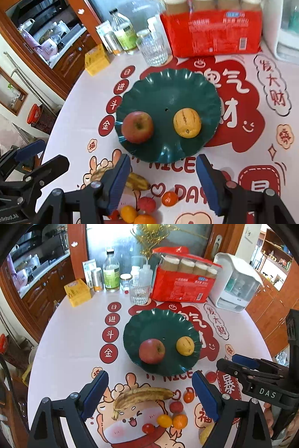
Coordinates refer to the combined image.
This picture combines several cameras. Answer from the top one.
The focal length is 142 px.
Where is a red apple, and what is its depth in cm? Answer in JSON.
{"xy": [137, 127], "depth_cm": 26.3}
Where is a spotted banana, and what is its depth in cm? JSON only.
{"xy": [137, 180], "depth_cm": 23.9}
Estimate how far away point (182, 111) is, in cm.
25.0
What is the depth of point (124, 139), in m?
0.296
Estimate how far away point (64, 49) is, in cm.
101.6
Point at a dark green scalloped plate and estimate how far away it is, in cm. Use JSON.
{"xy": [162, 85], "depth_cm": 35.4}
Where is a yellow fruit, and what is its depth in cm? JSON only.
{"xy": [187, 122], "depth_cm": 23.9}
